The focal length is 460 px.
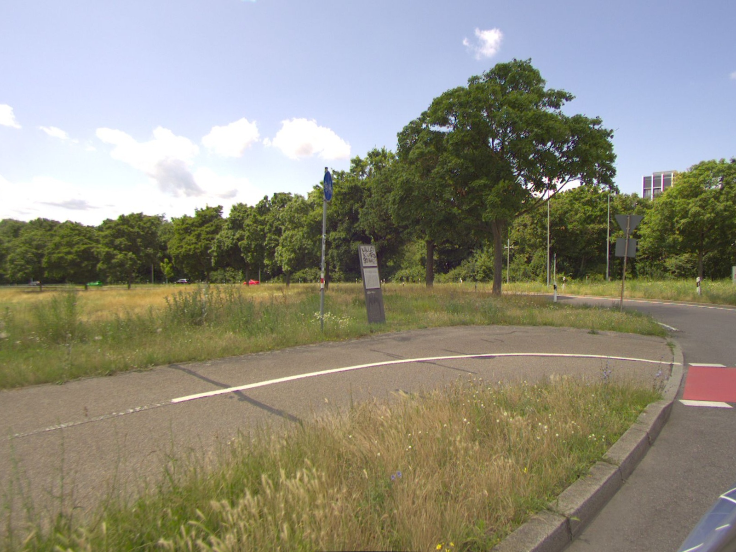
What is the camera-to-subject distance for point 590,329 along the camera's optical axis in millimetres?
11752

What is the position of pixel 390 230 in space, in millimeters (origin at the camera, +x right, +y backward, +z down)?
(1654, -33546, -3250)

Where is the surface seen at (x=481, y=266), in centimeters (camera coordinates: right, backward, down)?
(1613, -6497, -138)

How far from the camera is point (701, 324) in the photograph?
14102 millimetres

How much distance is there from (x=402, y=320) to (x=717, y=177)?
4847cm

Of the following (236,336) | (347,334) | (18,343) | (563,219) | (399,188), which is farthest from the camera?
(563,219)

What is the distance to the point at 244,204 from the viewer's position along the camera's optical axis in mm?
72826

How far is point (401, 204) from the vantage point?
20.5m

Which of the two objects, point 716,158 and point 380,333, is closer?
point 380,333

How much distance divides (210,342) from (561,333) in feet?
25.9

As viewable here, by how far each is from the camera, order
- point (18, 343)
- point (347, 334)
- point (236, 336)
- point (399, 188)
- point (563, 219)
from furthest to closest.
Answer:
1. point (563, 219)
2. point (399, 188)
3. point (347, 334)
4. point (236, 336)
5. point (18, 343)

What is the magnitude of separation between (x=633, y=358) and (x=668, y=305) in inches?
663

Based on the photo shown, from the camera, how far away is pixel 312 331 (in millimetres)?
9026

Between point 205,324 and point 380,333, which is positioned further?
point 380,333

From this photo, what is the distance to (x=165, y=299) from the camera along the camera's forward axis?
9.23 meters

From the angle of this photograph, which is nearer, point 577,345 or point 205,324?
point 205,324

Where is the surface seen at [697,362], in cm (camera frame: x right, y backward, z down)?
(583, -810, 147)

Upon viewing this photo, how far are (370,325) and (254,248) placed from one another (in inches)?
2161

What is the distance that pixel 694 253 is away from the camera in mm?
54757

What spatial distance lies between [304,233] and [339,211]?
5493 millimetres

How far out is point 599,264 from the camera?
54075 millimetres

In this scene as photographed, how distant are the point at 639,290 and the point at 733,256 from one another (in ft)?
110

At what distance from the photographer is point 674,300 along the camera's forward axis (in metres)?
24.7
